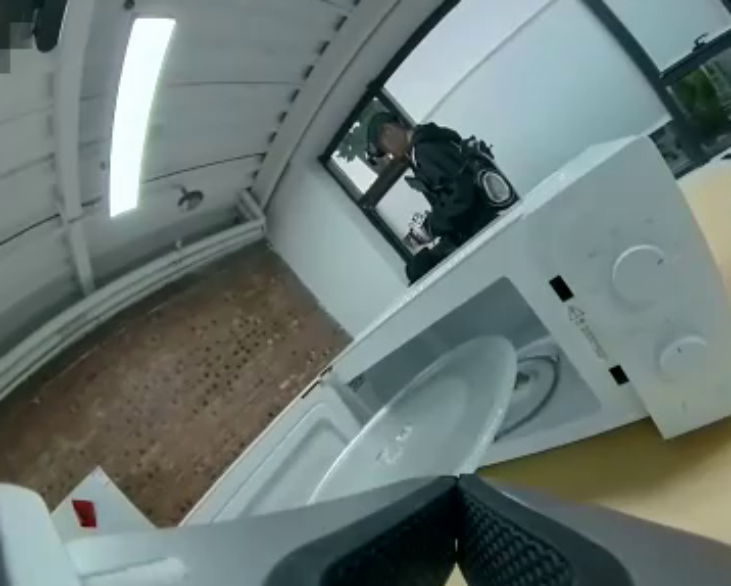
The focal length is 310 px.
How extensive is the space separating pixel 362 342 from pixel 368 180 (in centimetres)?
309.9

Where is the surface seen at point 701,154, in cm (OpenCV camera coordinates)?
(227.5, -113.4, 129.7)

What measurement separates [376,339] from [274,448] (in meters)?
0.176

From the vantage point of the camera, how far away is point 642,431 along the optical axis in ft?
0.662

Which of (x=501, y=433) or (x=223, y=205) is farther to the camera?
(x=223, y=205)

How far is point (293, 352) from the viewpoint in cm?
342.5

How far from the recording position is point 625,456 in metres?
0.199

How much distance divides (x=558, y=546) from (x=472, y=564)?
4.5 centimetres

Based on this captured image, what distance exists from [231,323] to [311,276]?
1098 millimetres

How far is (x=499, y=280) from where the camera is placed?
0.237 metres

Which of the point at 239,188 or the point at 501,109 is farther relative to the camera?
the point at 239,188

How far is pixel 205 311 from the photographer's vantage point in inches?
126.29

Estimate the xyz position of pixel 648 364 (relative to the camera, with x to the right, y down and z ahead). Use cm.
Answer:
(20.0, 4.9, 15.7)

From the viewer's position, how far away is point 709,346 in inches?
4.85

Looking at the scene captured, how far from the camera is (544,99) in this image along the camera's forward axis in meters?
1.877

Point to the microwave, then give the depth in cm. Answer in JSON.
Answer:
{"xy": [636, 307], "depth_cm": 15.1}

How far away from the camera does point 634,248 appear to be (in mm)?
137

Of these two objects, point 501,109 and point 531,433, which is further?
point 501,109

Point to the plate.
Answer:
[421,405]
